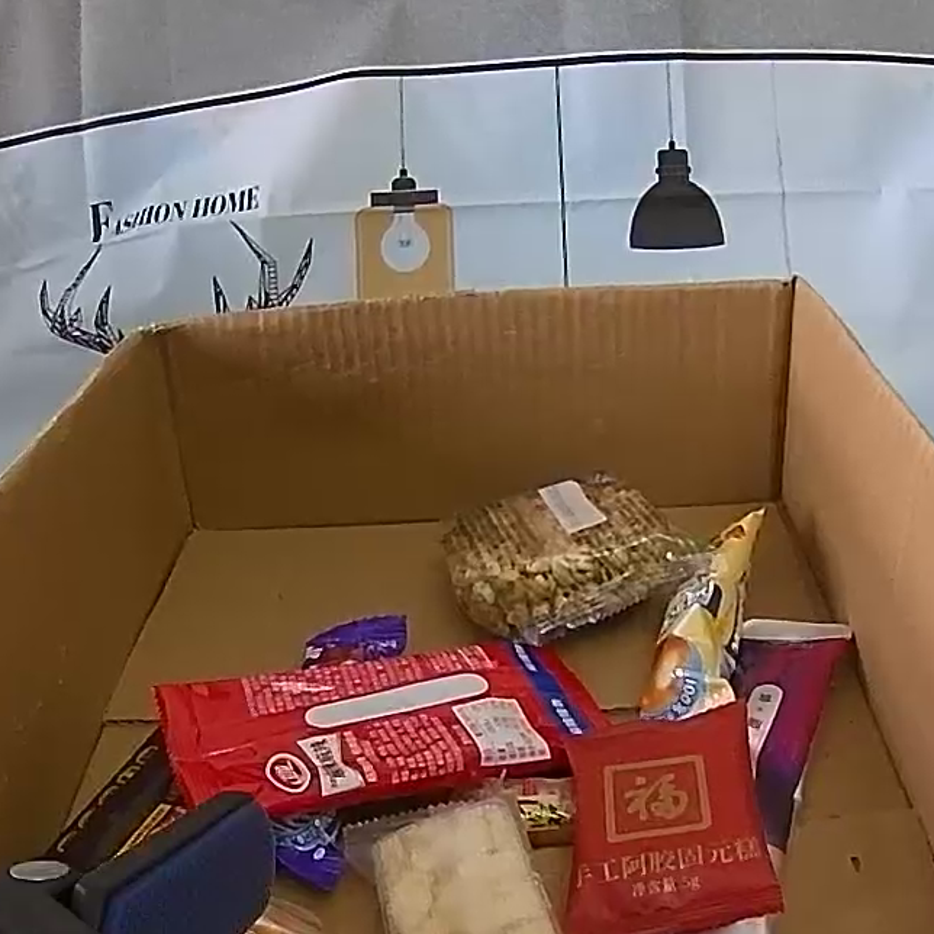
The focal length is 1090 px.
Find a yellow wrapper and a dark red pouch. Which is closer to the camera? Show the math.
Yellow wrapper: pixel (689, 682), depth ≈ 33.7 cm
Dark red pouch: pixel (664, 807), depth ≈ 28.6 cm
Depths: 28.6 < 33.7
Closer to the camera: dark red pouch
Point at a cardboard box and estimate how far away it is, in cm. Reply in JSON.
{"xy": [254, 479], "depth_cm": 45.6}
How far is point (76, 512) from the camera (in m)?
0.349
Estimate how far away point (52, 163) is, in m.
0.608
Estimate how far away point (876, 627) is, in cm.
34.3
